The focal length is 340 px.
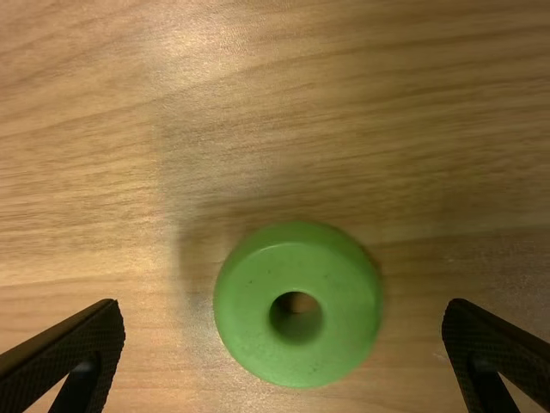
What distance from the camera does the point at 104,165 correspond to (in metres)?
0.12

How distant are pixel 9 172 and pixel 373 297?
0.431 ft

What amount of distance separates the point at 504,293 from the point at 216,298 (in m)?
0.09

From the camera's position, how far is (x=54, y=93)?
0.366 ft

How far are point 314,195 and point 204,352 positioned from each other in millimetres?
72

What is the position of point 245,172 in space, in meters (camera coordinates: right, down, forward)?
(-0.011, -0.011, 0.111)

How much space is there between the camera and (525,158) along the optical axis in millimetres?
101

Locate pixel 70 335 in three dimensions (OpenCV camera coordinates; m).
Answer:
(-0.042, 0.027, 0.068)

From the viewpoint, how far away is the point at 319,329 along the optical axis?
100 mm

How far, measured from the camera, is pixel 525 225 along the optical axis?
0.10 metres

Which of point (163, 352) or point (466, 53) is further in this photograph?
point (163, 352)

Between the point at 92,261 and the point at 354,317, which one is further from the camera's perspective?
the point at 92,261

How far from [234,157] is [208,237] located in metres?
0.03

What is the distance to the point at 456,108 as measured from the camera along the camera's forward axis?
101mm

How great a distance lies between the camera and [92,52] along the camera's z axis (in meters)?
0.11

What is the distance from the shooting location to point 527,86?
97 millimetres

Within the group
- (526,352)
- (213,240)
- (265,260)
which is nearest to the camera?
(526,352)

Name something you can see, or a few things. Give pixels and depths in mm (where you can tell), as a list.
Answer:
- plain green ring (250, 323)
- table (284, 103): 105 mm
